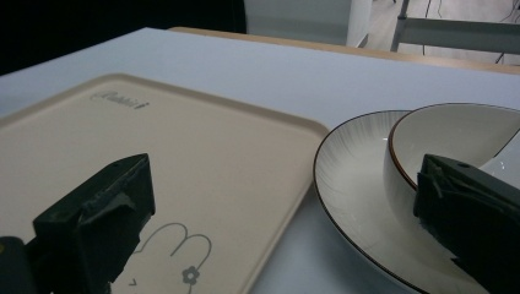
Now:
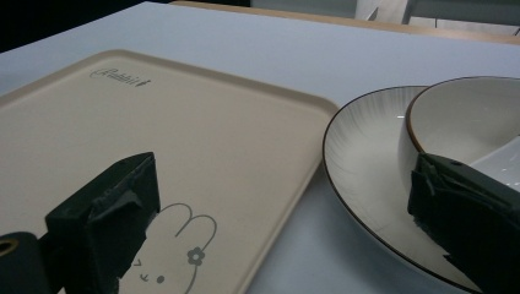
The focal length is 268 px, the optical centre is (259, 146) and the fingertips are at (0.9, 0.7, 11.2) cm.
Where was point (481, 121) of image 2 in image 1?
[460, 143]
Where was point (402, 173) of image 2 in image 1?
[388, 193]
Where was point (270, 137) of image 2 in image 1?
[263, 158]
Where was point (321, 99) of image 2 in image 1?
[313, 122]
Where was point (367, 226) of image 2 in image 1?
[356, 244]
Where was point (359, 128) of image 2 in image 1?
[349, 149]
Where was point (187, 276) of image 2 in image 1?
out of view
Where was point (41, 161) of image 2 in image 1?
[39, 181]
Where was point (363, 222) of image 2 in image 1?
[352, 240]
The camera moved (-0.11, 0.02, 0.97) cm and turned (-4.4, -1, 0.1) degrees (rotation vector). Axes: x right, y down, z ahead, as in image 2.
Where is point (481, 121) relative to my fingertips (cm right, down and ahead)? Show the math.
Match in image 1: (460, 143)
Lens distortion: small
Corrected for the turn = (460, 143) rotated by (4.4, 1, -0.1) degrees = (468, 122)
Parallax in x = 468 - 481 = -13 px
Pixels from centre = 468 - 259 = 209 px
Depth = (focal length * move right - pixels from centre * move ahead) / parallax = (268 * (-0.11) - 209 * 0.97) / (-13) = (-29.48 - 202.73) / (-13) = -232.21 / (-13) = 17.9 cm
Right of the camera: about 15.0 cm
Down from the camera: about -1.7 cm
From the fingertips = (right, down, depth) - fingertips = (15.0, -1.7, 17.9) - (0.9, 0.7, 11.2) = (14.1, -2.4, 6.7) cm
Would closing now pinch that exact spot? no
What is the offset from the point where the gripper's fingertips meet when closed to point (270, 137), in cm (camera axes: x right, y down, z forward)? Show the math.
Match in image 1: (263, 158)
Lens distortion: small
Corrected for the turn = (263, 158) rotated by (4.4, 1, -0.1) degrees = (268, 137)
Parallax in x = 268 - 270 = -2 px, too small to triangulate
Depth: about 24.7 cm
Right of the camera = (x - centre x) * depth / focal length = (270 - 259) * 24.7 / 268 = 1.0 cm
Down from the camera = (y - centre y) * depth / focal length = (137 - 146) * 24.7 / 268 = -0.8 cm
From the fingertips = (right, down, depth) - fingertips = (1.0, -0.8, 24.7) - (0.9, 0.7, 11.2) = (0.1, -1.5, 13.5) cm
Would closing now pinch that exact spot? no
